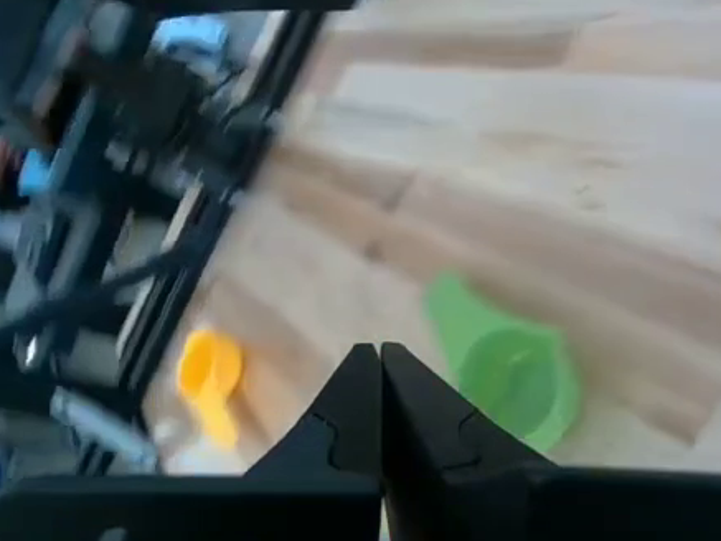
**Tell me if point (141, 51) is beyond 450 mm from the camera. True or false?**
True.

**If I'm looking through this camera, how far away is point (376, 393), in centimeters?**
8.2 cm.

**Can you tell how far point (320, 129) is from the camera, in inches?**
22.9 in.

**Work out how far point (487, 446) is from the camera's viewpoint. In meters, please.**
0.066 m.

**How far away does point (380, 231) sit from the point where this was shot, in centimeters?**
45.7 cm.

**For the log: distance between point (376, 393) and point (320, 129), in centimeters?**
53.1 cm.

